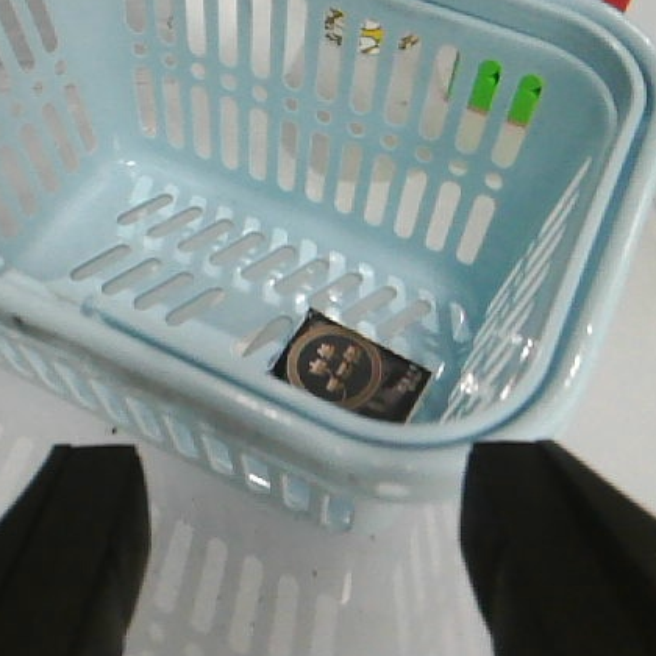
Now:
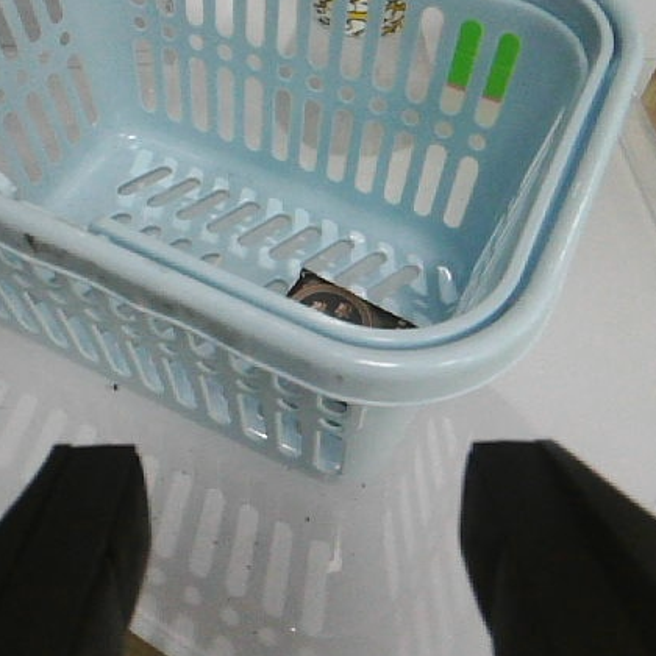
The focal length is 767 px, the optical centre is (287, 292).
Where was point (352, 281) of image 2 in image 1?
[360, 318]
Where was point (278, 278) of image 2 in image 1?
[284, 315]
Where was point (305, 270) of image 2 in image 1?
[312, 310]
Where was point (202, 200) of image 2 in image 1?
[204, 230]
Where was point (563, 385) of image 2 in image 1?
[579, 431]
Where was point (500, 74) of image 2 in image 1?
[518, 112]
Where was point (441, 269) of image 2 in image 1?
[453, 306]
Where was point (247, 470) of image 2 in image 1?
[250, 523]
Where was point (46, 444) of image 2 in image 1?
hidden
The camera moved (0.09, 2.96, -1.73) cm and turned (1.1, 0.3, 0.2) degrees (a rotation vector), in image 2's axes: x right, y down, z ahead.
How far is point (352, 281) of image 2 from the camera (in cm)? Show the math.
Same point in image 1: (360, 318)
Lens distortion: small
With the camera's turn undone = (360, 318) rotated by (-1.1, -0.3, -0.2) degrees = (356, 332)
Disparity in y = 332 - 281 = 51 px
Pixels from centre = 332 - 292 = 40 px
Depth = (focal length × move down - pixels from centre × move ahead) / disparity = (767 × 2.96 - 40 × (-1.73)) / 51 = (2270.32 - (-69.2)) / 51 = 2339.52 / 51 = 45.9 cm
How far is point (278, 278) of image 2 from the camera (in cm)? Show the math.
Same point in image 1: (284, 315)
Lens distortion: small
With the camera's turn undone = (284, 315) rotated by (-1.1, -0.3, -0.2) degrees = (280, 330)
Disparity in y = 330 - 278 = 52 px
Pixels from centre = 330 - 292 = 38 px
Depth = (focal length × move down - pixels from centre × move ahead) / disparity = (767 × 2.96 - 38 × (-1.73)) / 52 = (2270.32 - (-65.74)) / 52 = 2336.06 / 52 = 44.9 cm
